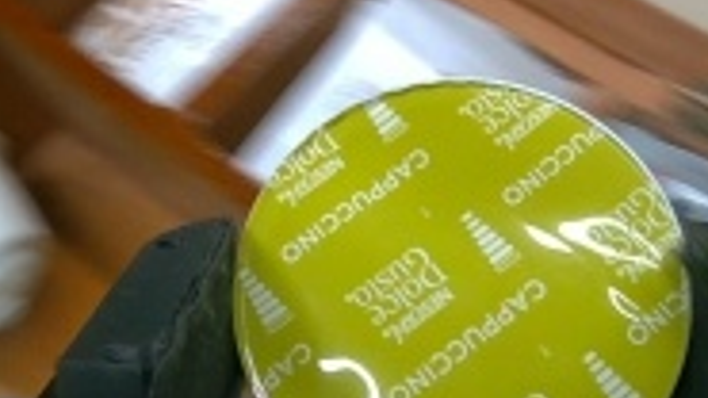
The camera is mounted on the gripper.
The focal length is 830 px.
(1) In this picture, how far from the camera is the surface at [537, 296] (millimeters)? A rough figure will do. Digits only.
Solution: 79
(2) Now find how far the surface at [537, 296] is from the capsule at [461, 292]. Report lengths in millimeters. A rough figure will do. Digits only.
Solution: 7
(3) At what distance from the camera does the capsule at [461, 292] appear (millimeters)? A rough figure will do. Digits only.
Solution: 79
(4) how about the surface at [47, 78], is it farther than 140 millimeters from the camera
Write 1 for yes and 0 for no.
Solution: 1
(5) Would you say the surface at [1, 319] or the surface at [468, 254] is farther from the camera?
Solution: surface at [1, 319]
(6) which one closer to camera, the surface at [484, 24] or the surface at [522, 162]?
Solution: surface at [522, 162]
(7) In this picture, how far from the camera is the surface at [235, 197] (millimeters)? A rough figure will do. Digits only.
Solution: 157
